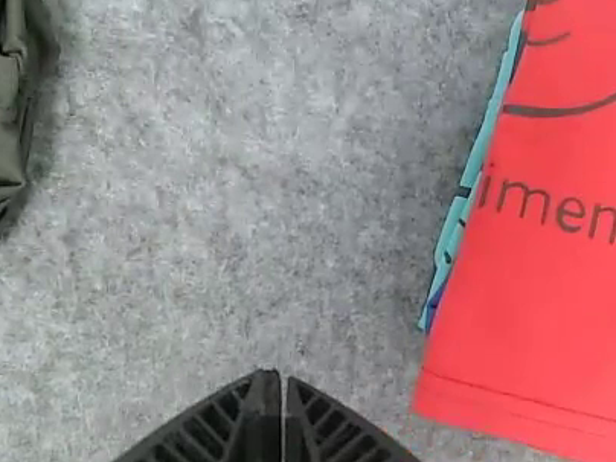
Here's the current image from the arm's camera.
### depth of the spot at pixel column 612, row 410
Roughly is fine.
around 242 millimetres

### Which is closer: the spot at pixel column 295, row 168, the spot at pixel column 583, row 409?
the spot at pixel column 583, row 409

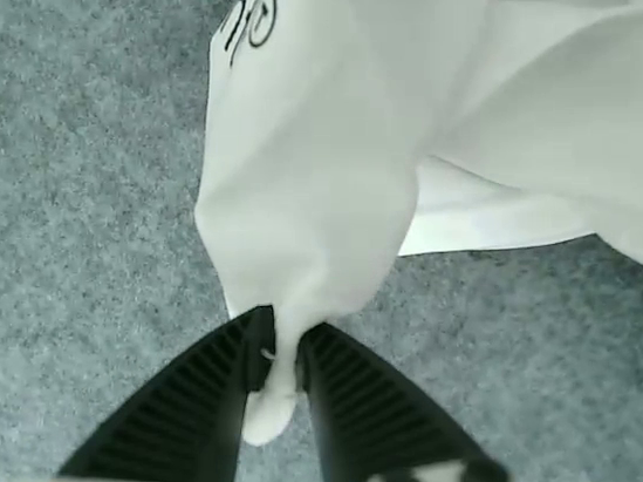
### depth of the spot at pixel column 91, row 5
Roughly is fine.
around 178 millimetres

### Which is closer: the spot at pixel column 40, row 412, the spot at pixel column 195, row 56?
the spot at pixel column 195, row 56

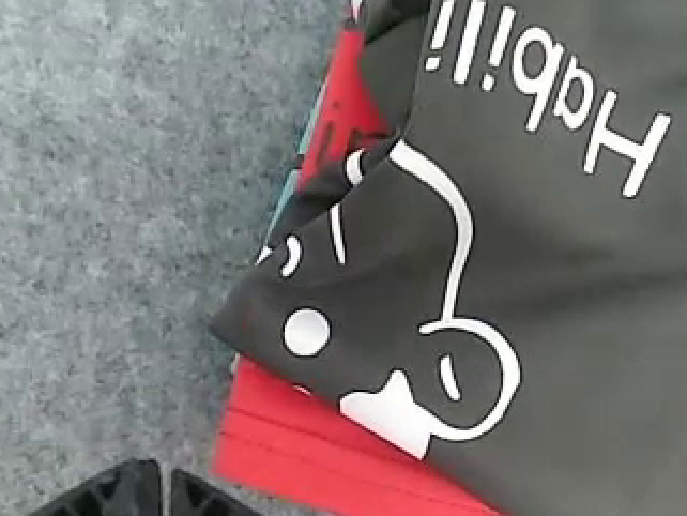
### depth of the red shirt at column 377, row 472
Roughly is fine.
around 224 millimetres

